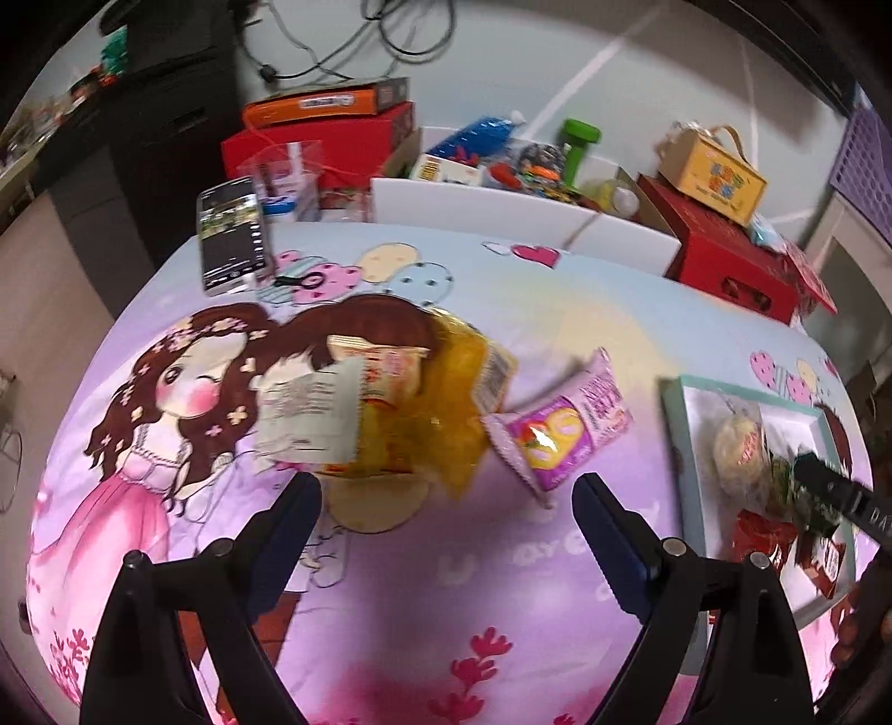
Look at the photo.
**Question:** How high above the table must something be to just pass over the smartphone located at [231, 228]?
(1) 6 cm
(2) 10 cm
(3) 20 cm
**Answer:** (1) 6 cm

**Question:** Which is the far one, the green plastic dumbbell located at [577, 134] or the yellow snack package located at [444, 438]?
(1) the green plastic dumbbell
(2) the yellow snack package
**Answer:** (1) the green plastic dumbbell

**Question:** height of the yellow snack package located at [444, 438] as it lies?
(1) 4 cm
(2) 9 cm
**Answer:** (1) 4 cm

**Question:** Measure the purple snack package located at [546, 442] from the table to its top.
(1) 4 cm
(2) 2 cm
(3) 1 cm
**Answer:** (1) 4 cm

